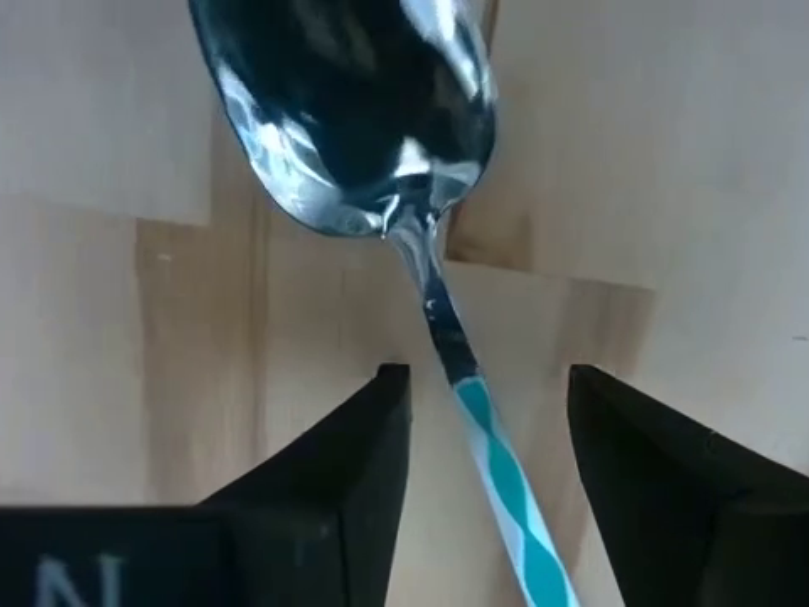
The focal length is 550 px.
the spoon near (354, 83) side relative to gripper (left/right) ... left
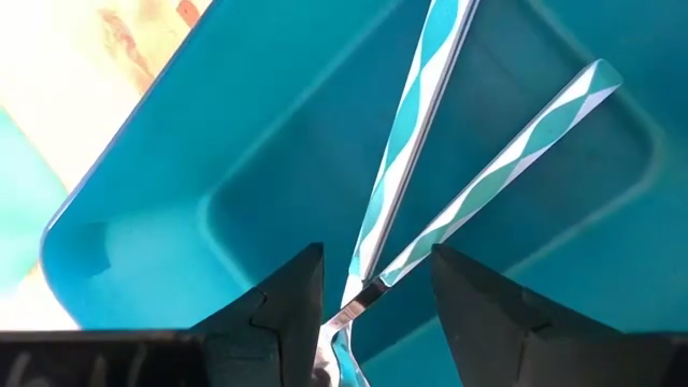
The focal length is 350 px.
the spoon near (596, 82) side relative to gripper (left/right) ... right
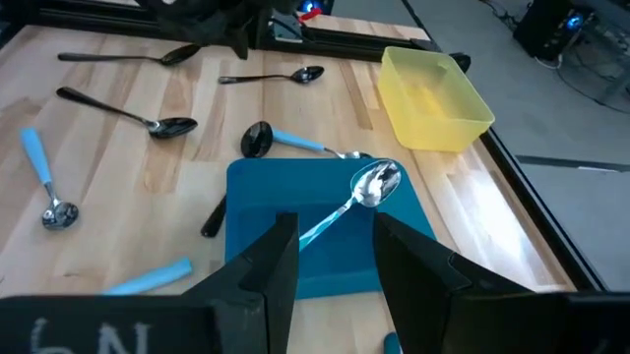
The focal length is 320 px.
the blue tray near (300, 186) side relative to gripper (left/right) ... left
